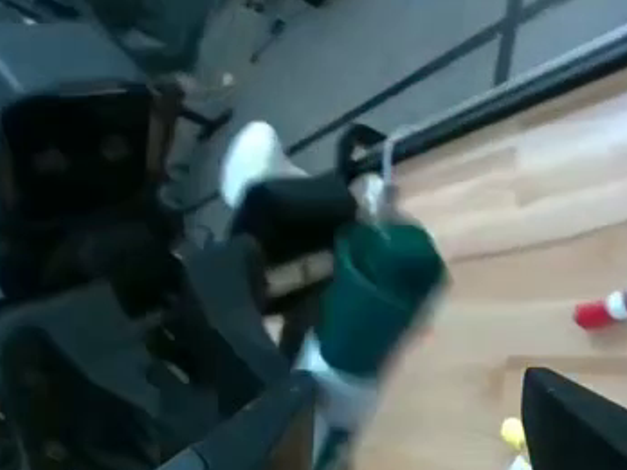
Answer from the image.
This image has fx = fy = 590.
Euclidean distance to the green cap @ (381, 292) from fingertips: 1.0 inches
